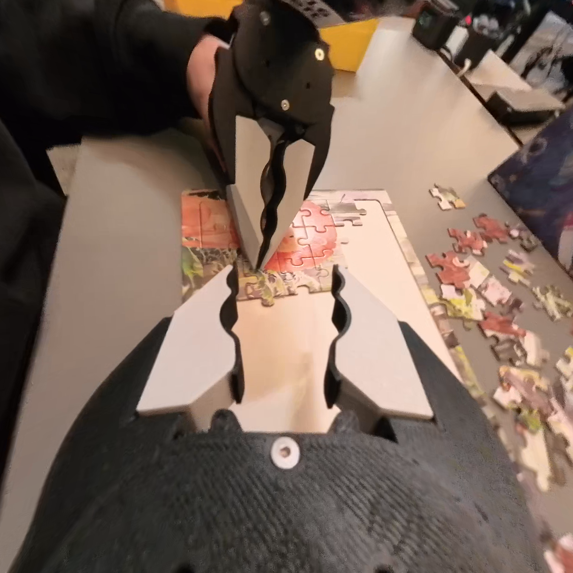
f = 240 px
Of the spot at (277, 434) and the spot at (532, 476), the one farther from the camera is the spot at (532, 476).
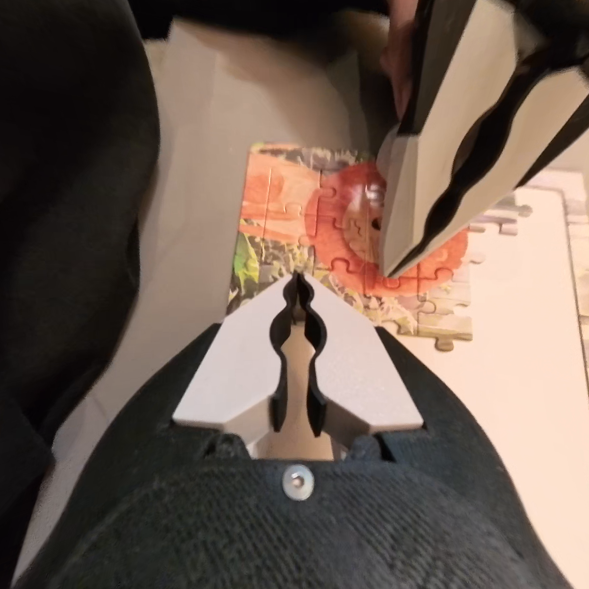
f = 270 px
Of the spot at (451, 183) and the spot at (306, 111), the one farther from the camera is the spot at (306, 111).
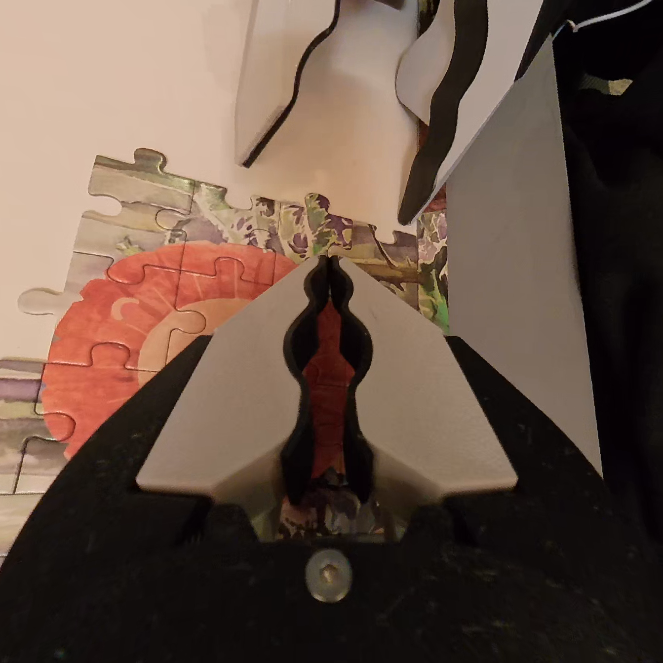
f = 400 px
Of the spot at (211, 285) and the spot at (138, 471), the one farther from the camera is the spot at (211, 285).
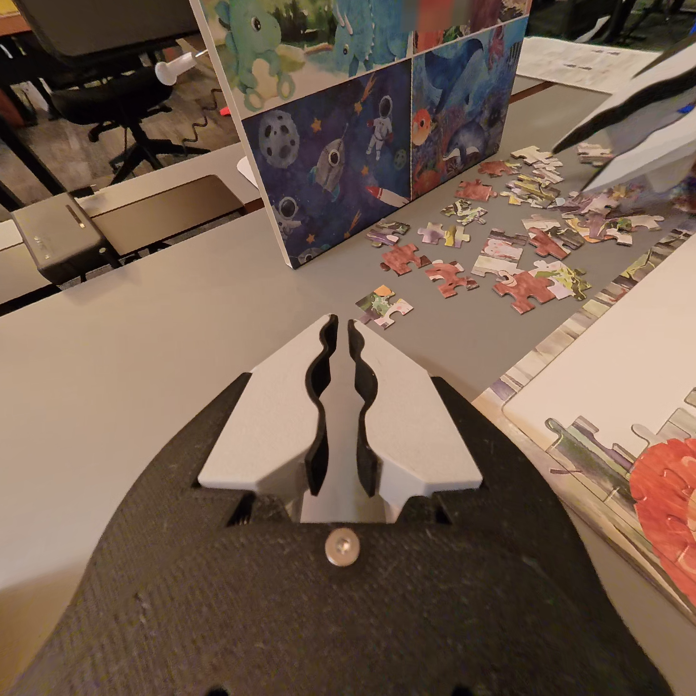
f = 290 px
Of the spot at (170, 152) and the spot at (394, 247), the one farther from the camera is the spot at (170, 152).
